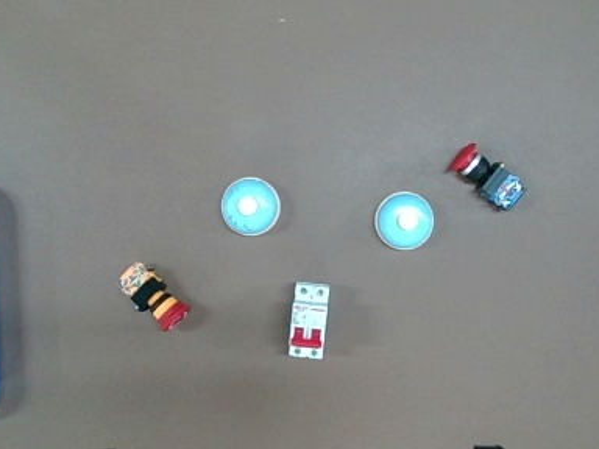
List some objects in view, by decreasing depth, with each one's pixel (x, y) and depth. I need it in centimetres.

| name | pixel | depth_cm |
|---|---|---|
| light blue round disc | [250, 206] | 63.6 |
| light blue round disc | [404, 220] | 63.3 |
| white circuit breaker | [309, 307] | 62.0 |

